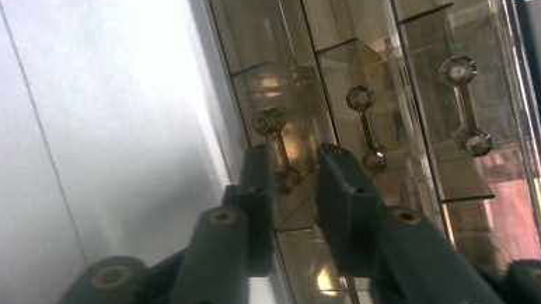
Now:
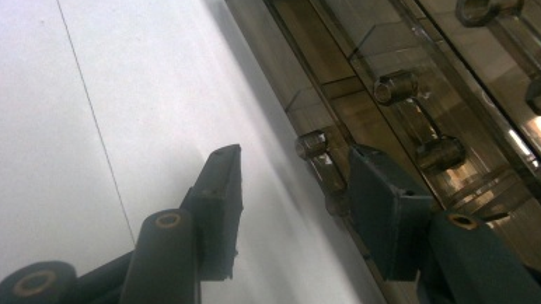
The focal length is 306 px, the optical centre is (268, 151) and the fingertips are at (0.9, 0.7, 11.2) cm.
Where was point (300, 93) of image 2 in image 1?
[264, 65]
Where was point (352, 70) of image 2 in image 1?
[315, 63]
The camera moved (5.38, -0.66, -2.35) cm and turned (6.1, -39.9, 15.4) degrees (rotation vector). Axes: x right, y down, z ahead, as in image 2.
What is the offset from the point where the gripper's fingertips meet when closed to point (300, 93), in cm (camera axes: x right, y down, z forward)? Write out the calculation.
Same point in image 1: (264, 65)
Lens distortion: small
Corrected for the turn = (264, 65) rotated by (-6.1, 39.9, -15.4) degrees = (483, 55)
Parallax in x = 483 - 300 = 183 px
Pixels from centre = 483 - 268 = 215 px
Depth = (focal length · move right - pixels from centre · move ahead) / parallax = (306 · 5.38 - 215 · (-2.35)) / 183 = (1646.28 - (-505.25)) / 183 = 2151.53 / 183 = 11.8 cm
Right of the camera = (x - centre x) · depth / focal length = (300 - 268) · 11.8 / 306 = 1.2 cm
Down from the camera = (y - centre y) · depth / focal length = (93 - 151) · 11.8 / 306 = -2.2 cm
From the fingertips = (right, down, depth) - fingertips = (1.2, -2.2, 11.8) - (0.9, 0.7, 11.2) = (0.3, -2.9, 0.6) cm
Between the fingers? no
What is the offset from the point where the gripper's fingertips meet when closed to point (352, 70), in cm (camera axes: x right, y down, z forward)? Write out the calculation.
Same point in image 1: (315, 63)
Lens distortion: small
Corrected for the turn = (315, 63) rotated by (-6.1, 39.9, -15.4) degrees = (564, 19)
Parallax in x = 564 - 352 = 212 px
Pixels from centre = 564 - 268 = 296 px
Depth = (focal length · move right - pixels from centre · move ahead) / parallax = (306 · 5.38 - 296 · (-2.35)) / 212 = (1646.28 - (-695.6)) / 212 = 2341.88 / 212 = 11.0 cm
Right of the camera = (x - centre x) · depth / focal length = (352 - 268) · 11.0 / 306 = 3.0 cm
Down from the camera = (y - centre y) · depth / focal length = (70 - 151) · 11.0 / 306 = -2.9 cm
From the fingertips = (right, down, depth) - fingertips = (3.0, -2.9, 11.0) - (0.9, 0.7, 11.2) = (2.1, -3.6, -0.2) cm
Between the fingers? no
